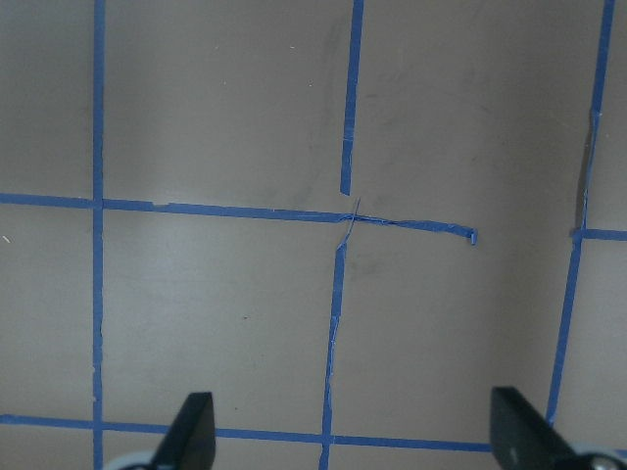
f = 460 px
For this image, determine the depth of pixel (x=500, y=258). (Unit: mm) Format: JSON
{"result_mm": 458}
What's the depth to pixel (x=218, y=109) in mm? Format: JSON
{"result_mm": 437}
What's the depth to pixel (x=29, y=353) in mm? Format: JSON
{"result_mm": 472}
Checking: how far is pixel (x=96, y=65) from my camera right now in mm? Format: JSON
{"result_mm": 431}
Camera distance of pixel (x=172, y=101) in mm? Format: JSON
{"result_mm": 436}
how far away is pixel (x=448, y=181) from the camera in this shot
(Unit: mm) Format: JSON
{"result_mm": 447}
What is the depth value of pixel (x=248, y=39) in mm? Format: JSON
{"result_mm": 428}
